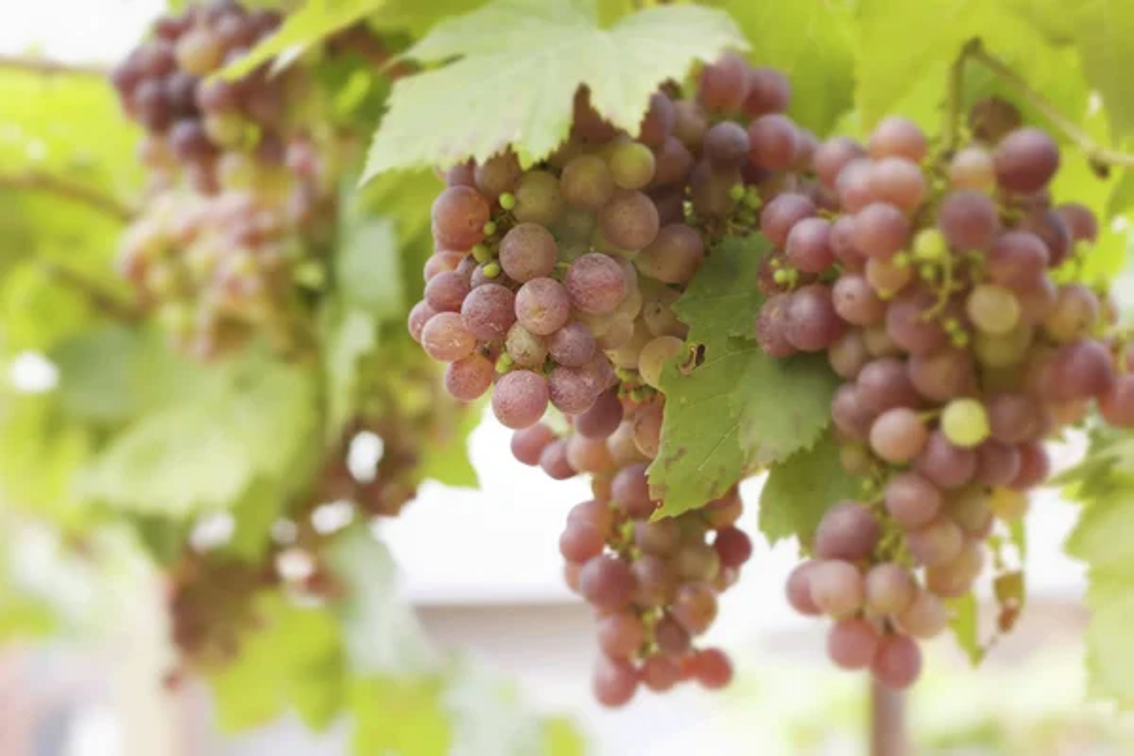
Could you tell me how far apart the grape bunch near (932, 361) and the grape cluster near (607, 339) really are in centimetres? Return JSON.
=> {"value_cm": 9.5}
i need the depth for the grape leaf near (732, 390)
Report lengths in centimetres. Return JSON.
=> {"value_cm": 52.2}
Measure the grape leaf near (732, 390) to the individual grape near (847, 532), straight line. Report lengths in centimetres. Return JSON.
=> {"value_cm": 5.5}
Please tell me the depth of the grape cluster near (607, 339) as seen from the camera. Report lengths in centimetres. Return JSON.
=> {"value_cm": 49.8}
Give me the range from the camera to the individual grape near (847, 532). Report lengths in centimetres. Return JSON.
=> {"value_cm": 52.8}
